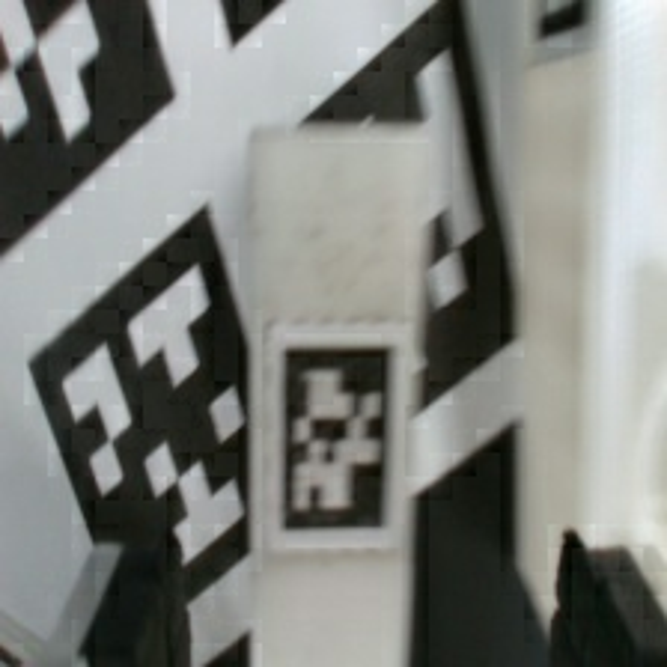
The depth of the surface at (439, 528) is 12.3 cm.
The estimated distance from the surface at (272, 147) to the surface at (430, 591) is 8.2 cm.
The scene depth at the surface at (504, 585) is 12.6 cm.
Straight-line distance, the surface at (439, 528) to the surface at (242, 573): 5.2 cm.
